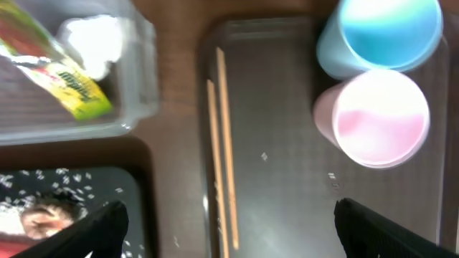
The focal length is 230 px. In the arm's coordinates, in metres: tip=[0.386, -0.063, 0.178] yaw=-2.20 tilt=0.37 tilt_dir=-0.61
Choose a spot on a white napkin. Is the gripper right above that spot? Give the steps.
White napkin: pixel (94, 39)
Spot straight below the gripper: (231, 145)
Gap right in the image: about -0.149 m
Gap up in the image: about 0.115 m
Image right, in the arm's axes = (cos(yaw), sin(yaw)) = (cos(-2.20), sin(-2.20)) = (-0.589, -0.808)
Image up, in the arm's axes = (-sin(yaw), cos(yaw)) = (0.808, -0.589)
Move = gap right * image right + gap up * image up = -0.149 * (-0.589, -0.808) + 0.115 * (0.808, -0.589) = (0.181, 0.053) m
Target = tip + move = (0.386, -0.063) + (0.181, 0.053) = (0.567, -0.010) m
Length of the move = sqrt(0.181^2 + 0.053^2) = 0.189 m
Lined up (within 0.02 m)? 0.189 >= 0.02, so no
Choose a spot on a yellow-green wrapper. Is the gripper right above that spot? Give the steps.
Yellow-green wrapper: pixel (61, 68)
Spot straight below the gripper: (231, 145)
Gap right in the image: about -0.172 m
Gap up in the image: about 0.080 m
Image right, in the arm's axes = (cos(yaw), sin(yaw)) = (cos(-2.20), sin(-2.20)) = (-0.589, -0.808)
Image up, in the arm's axes = (-sin(yaw), cos(yaw)) = (0.808, -0.589)
Move = gap right * image right + gap up * image up = -0.172 * (-0.589, -0.808) + 0.080 * (0.808, -0.589) = (0.166, 0.092) m
Target = tip + move = (0.386, -0.063) + (0.166, 0.092) = (0.552, 0.029) m
Length of the move = sqrt(0.166^2 + 0.092^2) = 0.190 m
Lined up (within 0.02 m)? 0.190 >= 0.02, so no
